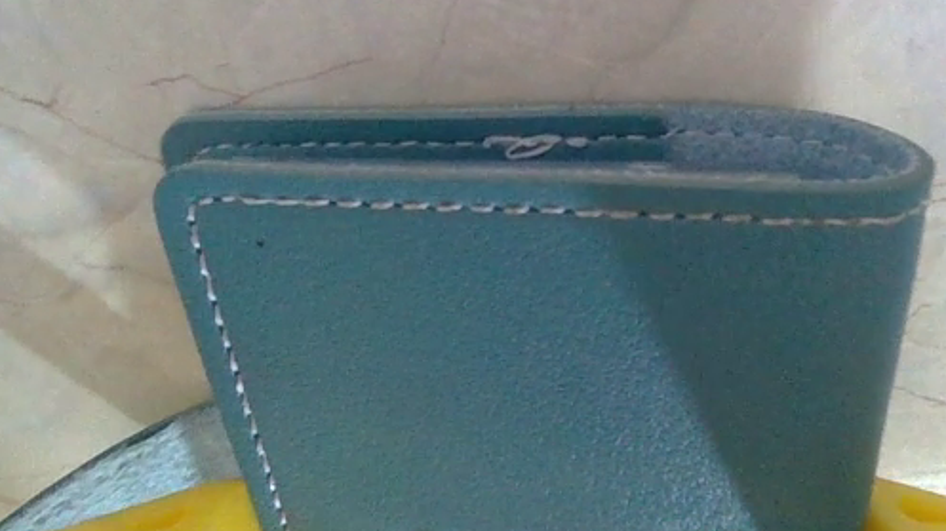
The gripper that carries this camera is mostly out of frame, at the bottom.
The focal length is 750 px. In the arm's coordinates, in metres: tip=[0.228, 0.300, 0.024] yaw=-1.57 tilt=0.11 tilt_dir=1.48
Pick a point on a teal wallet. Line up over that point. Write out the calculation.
Teal wallet: at (556, 347)
Where the gripper would land: (539, 516)
Error right in the picture ≈ 0.003 m
Error up in the picture ≈ 0.033 m
Picture right, in the arm's axes = (cos(yaw), sin(yaw)) = (cos(-1.57), sin(-1.57)) = (0.001, -1.000)
Picture up, in the arm's axes = (-sin(yaw), cos(yaw)) = (1.000, 0.001)
Move = error right * picture right + error up * picture up = 0.003 * (0.001, -1.000) + 0.033 * (1.000, 0.001) = (0.033, -0.003) m
New position = tip + move = (0.228, 0.300) + (0.033, -0.003) = (0.261, 0.297) m
Distance to move = sqrt(0.033^2 + (-0.003)^2) = 0.033 m
Already lined up (within 0.02 m)? 0.033 >= 0.02, so no
